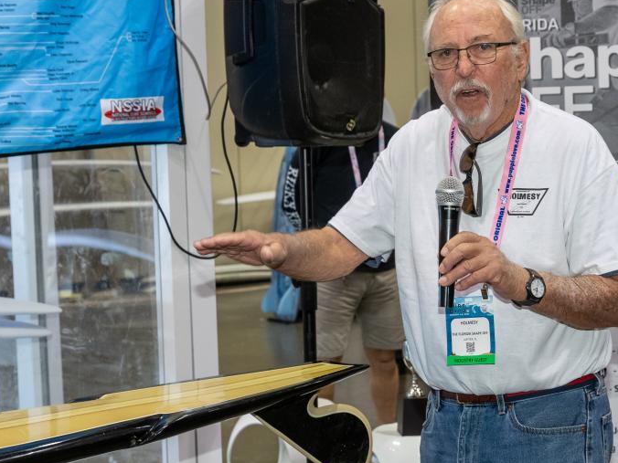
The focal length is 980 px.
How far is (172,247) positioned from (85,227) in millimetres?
263

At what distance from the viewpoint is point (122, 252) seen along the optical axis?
9.63ft

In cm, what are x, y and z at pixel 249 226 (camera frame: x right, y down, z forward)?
(-57, -5, 937)

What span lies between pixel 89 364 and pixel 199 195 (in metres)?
0.60

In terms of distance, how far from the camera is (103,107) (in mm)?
2727

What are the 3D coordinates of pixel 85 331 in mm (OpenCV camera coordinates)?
(-663, 296, 2882)

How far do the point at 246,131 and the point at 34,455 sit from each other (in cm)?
152

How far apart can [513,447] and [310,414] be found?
1.47 ft

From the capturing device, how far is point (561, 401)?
1.91 metres

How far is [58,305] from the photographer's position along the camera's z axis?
2.83 meters

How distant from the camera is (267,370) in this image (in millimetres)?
2222

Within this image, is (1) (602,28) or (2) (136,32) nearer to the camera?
(2) (136,32)

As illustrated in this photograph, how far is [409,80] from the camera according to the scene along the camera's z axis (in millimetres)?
8006

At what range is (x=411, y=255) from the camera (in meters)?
2.04

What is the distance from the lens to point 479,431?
1924 millimetres

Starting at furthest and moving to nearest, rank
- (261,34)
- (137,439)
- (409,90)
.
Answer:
(409,90)
(261,34)
(137,439)

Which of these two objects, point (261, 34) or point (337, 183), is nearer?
point (261, 34)

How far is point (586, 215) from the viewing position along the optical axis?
1.88m

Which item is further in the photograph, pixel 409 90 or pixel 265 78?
pixel 409 90

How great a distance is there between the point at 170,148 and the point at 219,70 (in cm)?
542

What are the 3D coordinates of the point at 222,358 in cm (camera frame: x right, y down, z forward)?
(-62, 92, 704)

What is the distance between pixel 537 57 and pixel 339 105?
91 centimetres

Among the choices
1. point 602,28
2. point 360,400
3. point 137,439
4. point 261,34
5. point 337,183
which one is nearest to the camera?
point 137,439
